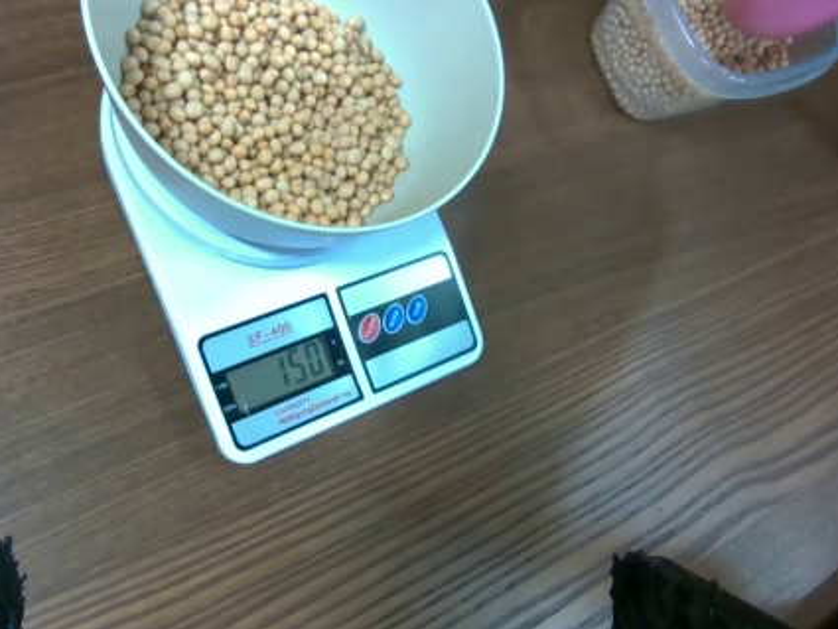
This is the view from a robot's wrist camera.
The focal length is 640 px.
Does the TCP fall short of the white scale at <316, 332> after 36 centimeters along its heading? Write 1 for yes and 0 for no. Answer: 0
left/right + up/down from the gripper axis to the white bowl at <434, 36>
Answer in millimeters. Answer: The sideways and vertical offset from the gripper's axis to the white bowl at <434, 36> is 48 millimeters to the right and 76 millimeters up.
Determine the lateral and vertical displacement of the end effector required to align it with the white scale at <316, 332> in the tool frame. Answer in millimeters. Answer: Go 7 millimeters to the left and 53 millimeters down.
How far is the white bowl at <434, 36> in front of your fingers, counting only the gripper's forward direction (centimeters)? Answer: About 26.0 centimeters.
